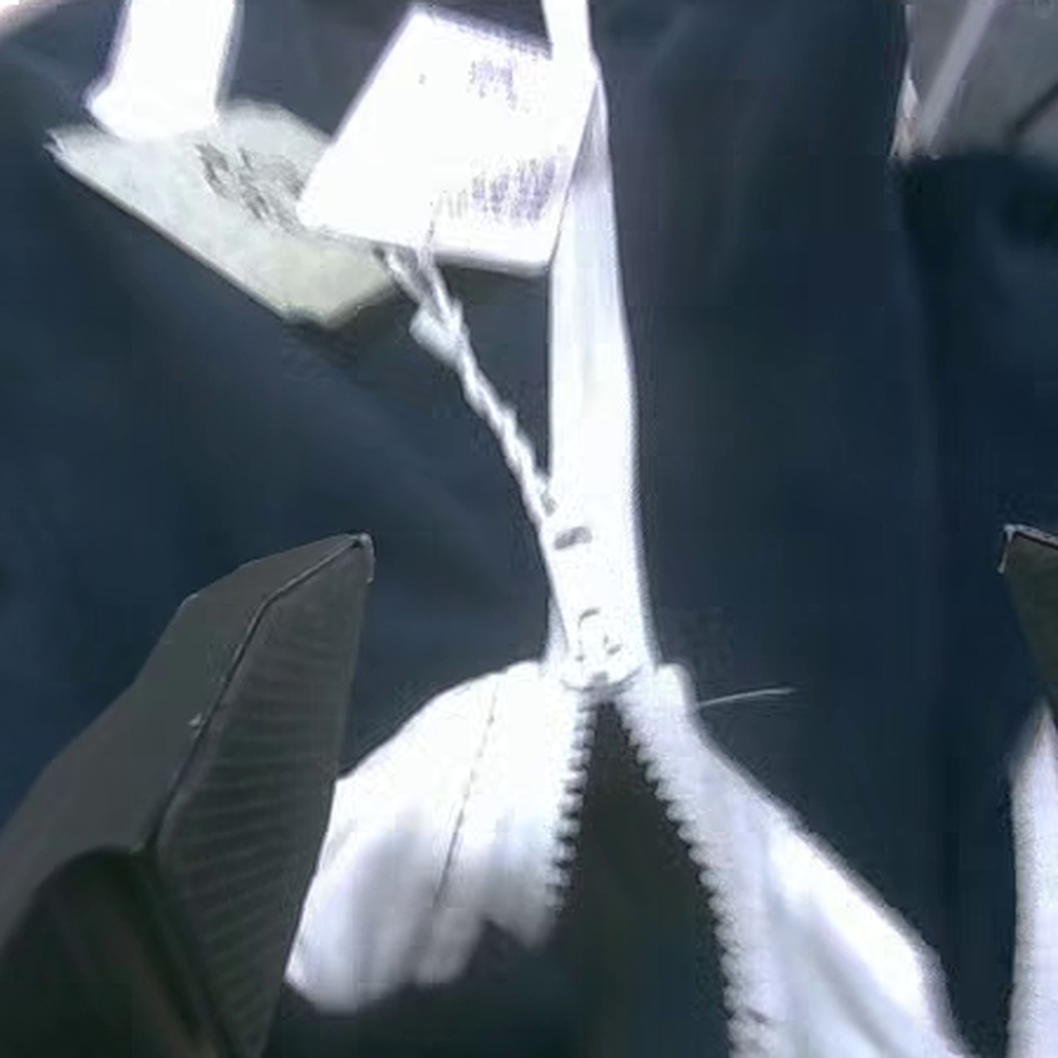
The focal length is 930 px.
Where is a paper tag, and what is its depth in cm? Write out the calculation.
Location: (450, 158)
Opposite edges: (351, 111), (571, 179)
Size in pixels = √((571 − 351)² + (179 − 111)²) = 230 px
True size ≈ 5.4 cm
Distance = focal length × true size / size in pixels = 930 × 5.4 / 230 = 21.8 cm
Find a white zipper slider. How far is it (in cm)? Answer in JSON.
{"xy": [600, 659], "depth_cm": 15.4}
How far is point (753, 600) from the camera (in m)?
0.165
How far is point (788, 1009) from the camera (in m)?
0.132
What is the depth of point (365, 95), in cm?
21.7
